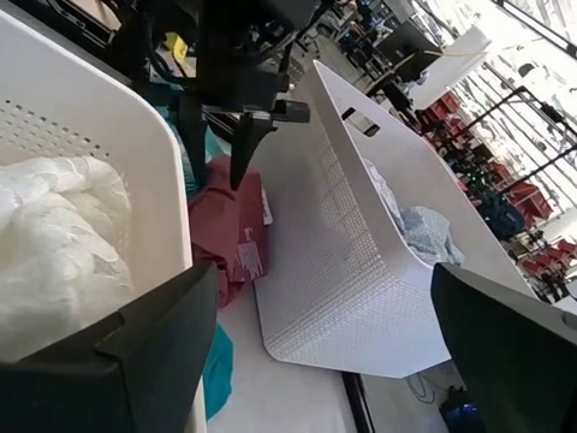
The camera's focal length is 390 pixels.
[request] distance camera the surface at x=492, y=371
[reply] ~79mm
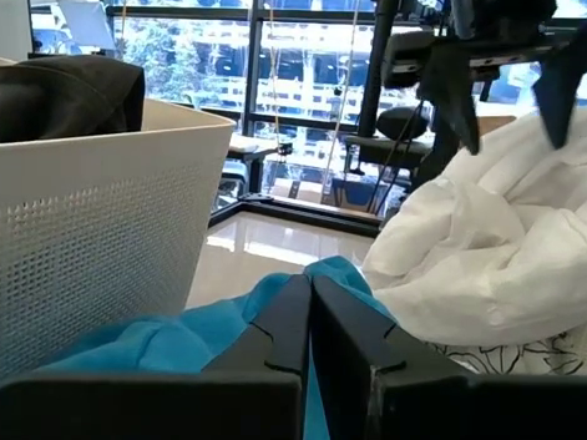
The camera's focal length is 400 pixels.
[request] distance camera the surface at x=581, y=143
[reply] ~329mm
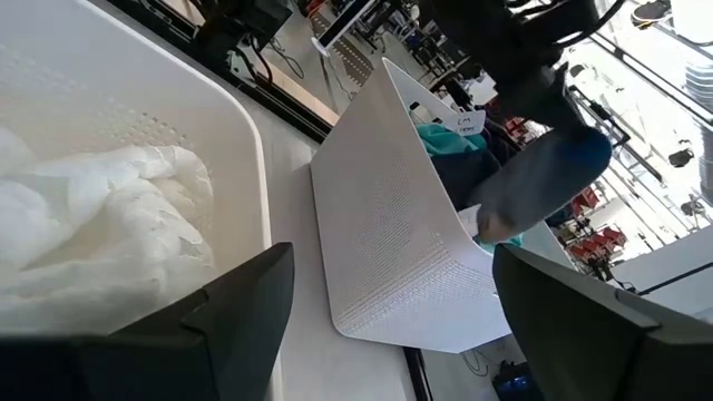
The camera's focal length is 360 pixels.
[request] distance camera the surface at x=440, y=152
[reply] ~443mm
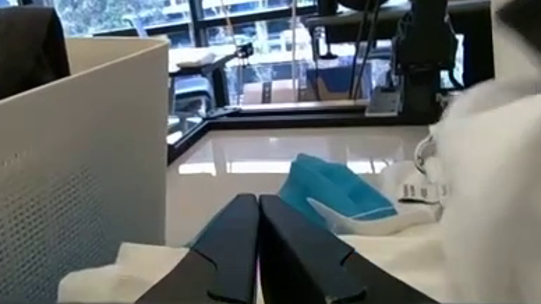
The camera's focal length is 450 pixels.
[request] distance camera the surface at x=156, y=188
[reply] ~338mm
